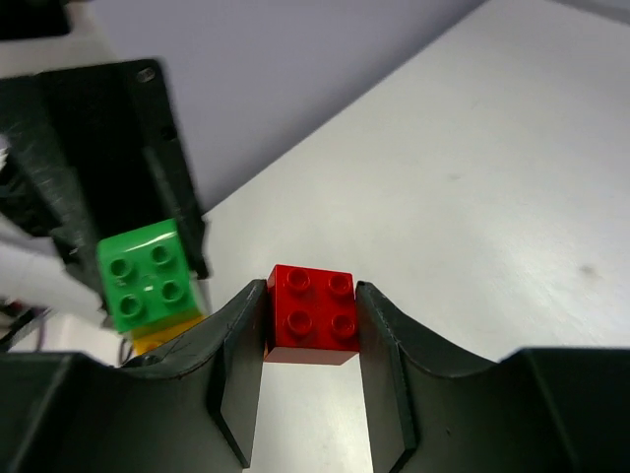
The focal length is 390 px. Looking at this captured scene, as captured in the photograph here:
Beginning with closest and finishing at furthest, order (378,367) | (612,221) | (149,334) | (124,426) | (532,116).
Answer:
(124,426), (378,367), (149,334), (612,221), (532,116)

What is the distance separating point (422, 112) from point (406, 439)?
0.59 m

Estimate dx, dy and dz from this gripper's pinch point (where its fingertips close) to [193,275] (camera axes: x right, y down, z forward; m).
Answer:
(-0.053, -0.003, 0.026)

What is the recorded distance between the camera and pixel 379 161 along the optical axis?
0.59 m

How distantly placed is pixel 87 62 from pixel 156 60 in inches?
1.30

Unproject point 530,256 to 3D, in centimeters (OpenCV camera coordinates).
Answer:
(22.6, 2.2, 39.9)

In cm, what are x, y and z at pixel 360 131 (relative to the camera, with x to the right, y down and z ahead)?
(8.3, -17.4, 65.3)

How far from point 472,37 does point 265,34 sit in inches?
13.33

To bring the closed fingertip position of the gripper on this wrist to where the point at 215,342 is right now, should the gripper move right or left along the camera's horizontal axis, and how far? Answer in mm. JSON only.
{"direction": "left", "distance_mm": 22}

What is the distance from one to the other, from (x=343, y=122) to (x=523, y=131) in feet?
1.00

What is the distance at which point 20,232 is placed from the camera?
0.31 m

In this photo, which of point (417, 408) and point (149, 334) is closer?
point (417, 408)

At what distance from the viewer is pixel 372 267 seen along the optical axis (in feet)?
1.63

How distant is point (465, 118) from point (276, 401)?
0.46 meters

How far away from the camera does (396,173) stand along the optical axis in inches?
22.00

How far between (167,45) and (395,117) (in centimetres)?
37.2

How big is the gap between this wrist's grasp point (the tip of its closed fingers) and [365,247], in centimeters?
37.6

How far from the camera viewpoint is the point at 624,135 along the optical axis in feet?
1.35

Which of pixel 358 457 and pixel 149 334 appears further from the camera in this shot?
pixel 358 457

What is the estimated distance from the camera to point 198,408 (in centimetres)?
6.4

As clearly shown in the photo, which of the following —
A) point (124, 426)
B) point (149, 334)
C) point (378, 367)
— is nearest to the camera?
point (124, 426)

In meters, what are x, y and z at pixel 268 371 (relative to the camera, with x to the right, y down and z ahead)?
(-0.055, 0.175, 0.495)

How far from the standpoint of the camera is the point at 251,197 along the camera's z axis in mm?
721

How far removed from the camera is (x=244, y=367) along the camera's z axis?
0.334ft

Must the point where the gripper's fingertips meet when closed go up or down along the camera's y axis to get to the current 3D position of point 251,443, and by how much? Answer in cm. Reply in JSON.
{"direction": "down", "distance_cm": 4.1}

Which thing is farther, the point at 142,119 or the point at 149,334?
the point at 142,119

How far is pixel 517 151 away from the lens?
18.62 inches
